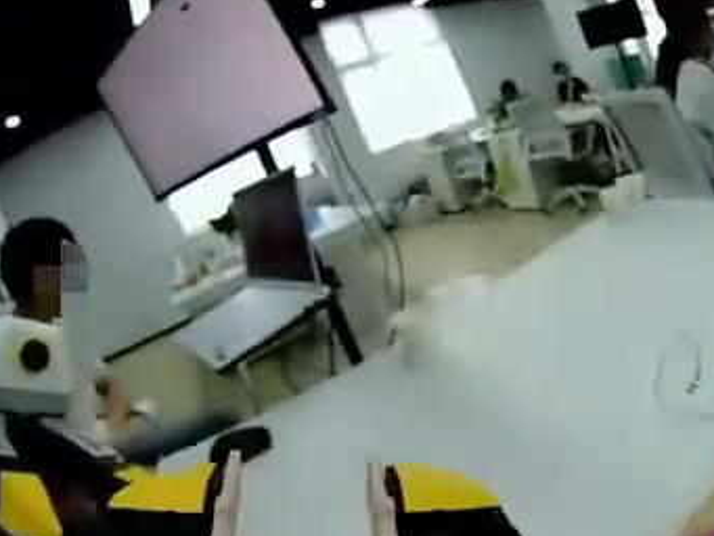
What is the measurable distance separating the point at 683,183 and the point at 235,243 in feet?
7.864

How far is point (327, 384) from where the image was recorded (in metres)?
0.737

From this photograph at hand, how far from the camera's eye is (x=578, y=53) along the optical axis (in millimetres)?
5056

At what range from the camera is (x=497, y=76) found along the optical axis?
5.393 metres

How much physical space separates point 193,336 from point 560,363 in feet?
2.396

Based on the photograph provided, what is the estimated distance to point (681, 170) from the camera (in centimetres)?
114.9

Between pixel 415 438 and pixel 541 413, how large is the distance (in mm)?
157

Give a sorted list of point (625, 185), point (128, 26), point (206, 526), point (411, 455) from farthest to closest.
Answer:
point (128, 26), point (625, 185), point (411, 455), point (206, 526)

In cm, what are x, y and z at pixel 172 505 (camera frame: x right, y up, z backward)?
(-3.8, -5.2, -8.1)

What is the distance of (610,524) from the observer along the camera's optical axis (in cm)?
29.2

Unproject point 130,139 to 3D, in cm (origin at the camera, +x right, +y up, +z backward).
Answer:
(-55.2, 32.1, -96.2)

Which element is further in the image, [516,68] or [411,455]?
[516,68]

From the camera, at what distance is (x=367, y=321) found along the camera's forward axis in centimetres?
291.3

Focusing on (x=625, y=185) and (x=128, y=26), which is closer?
(x=625, y=185)

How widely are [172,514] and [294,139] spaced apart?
4.977 metres

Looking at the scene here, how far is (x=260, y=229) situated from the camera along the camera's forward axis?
0.987 m

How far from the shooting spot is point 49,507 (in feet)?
0.493

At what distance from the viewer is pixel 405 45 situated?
5.085m

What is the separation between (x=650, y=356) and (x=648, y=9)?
20.161 ft

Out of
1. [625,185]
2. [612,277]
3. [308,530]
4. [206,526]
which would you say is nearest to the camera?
[206,526]

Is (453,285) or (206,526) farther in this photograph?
(453,285)

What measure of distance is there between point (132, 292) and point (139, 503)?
15.482 feet

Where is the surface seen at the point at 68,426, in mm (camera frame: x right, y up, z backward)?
(-192, -109, -240)
